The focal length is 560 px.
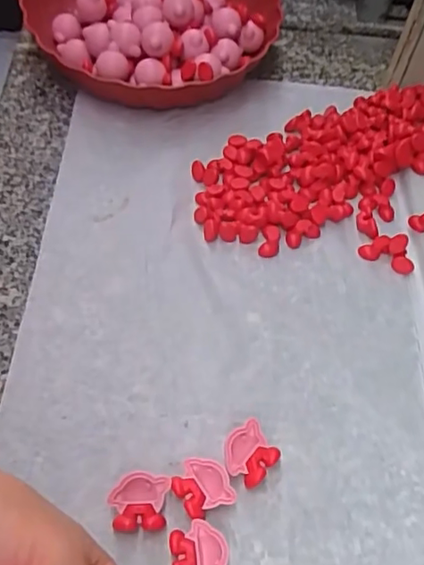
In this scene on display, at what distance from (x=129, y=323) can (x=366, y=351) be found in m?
0.178

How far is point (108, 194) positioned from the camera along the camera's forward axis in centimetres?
48.4

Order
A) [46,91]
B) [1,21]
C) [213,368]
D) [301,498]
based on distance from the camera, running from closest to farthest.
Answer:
[301,498] → [213,368] → [46,91] → [1,21]

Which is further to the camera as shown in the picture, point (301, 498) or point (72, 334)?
point (72, 334)

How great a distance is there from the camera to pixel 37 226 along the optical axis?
45.9 centimetres

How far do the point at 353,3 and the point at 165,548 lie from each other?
2.013 feet

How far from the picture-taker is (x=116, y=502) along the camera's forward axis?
0.333 meters

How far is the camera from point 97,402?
0.379 meters

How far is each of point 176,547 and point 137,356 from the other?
0.436 ft

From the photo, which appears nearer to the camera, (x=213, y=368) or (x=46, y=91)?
(x=213, y=368)

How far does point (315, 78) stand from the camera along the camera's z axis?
0.604 m

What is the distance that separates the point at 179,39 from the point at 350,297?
278mm

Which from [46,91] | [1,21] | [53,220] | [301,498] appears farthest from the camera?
[1,21]

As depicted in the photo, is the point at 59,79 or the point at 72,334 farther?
the point at 59,79

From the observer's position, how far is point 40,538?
0.201m

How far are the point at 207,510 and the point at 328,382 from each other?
5.00 inches

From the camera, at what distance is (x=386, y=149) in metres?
0.514

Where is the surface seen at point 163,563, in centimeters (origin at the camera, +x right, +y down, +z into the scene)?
(-2.9, 16.9, 32.8)

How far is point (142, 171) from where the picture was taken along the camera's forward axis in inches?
19.65

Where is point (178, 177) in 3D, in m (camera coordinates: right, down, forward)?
(-0.030, -0.091, 0.496)

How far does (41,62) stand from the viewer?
0.564m

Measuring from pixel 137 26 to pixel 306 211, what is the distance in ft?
0.774

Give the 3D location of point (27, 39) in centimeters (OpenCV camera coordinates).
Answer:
(-18.8, -24.5, 58.7)
